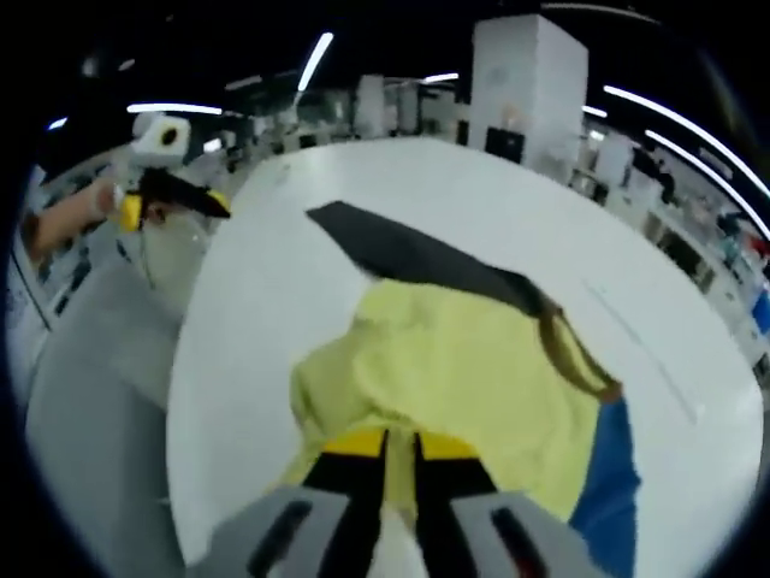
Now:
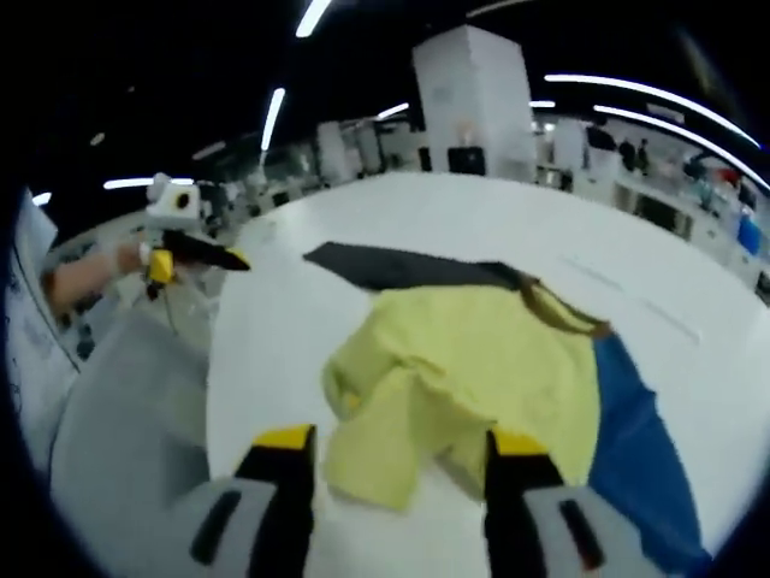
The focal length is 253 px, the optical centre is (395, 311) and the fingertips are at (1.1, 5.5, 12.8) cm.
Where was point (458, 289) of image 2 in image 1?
[470, 299]
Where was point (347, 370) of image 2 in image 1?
[314, 391]
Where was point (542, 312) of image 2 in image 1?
[556, 354]
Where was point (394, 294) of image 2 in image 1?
[395, 287]
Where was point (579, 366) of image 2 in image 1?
[576, 433]
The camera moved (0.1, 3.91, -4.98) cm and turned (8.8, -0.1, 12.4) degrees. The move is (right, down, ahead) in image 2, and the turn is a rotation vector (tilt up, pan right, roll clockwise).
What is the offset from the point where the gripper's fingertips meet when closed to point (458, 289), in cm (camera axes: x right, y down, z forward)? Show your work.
In image 1: (470, 299)
Lens distortion: small
Corrected for the turn = (470, 299) rotated by (-8.8, 0.1, -12.4) degrees = (470, 322)
Shift in y = 322 - 289 = 33 px
Pixels from centre = 322 - 311 = 11 px
Depth = (focal length * move down - pixels from centre * move ahead) / shift = (253 * 3.91 - 11 * (-4.98)) / 33 = (989.23 - (-54.78)) / 33 = 1044.01 / 33 = 31.6 cm
Right of the camera: about 8.0 cm
Down from the camera: about -2.8 cm
From the fingertips = (right, down, depth) - fingertips = (8.0, -2.8, 31.6) - (1.1, 5.5, 12.8) = (6.9, -8.3, 18.8) cm
Between the fingers? no
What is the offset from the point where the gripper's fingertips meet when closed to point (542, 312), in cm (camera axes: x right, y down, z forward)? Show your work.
In image 1: (556, 354)
Lens distortion: large, but it has little effect on this depth
Corrected for the turn = (556, 354) rotated by (-8.8, 0.1, -12.4) degrees = (571, 358)
Shift in y = 358 - 312 = 46 px
Pixels from centre = 358 - 311 = 47 px
Depth = (focal length * move down - pixels from centre * move ahead) / shift = (253 * 3.91 - 47 * (-4.98)) / 46 = (989.23 - (-234.06)) / 46 = 1223.29 / 46 = 26.6 cm
Right of the camera: about 17.5 cm
Down from the camera: about 0.1 cm
From the fingertips = (right, down, depth) - fingertips = (17.5, 0.1, 26.6) - (1.1, 5.5, 12.8) = (16.4, -5.4, 13.8) cm
Between the fingers? no
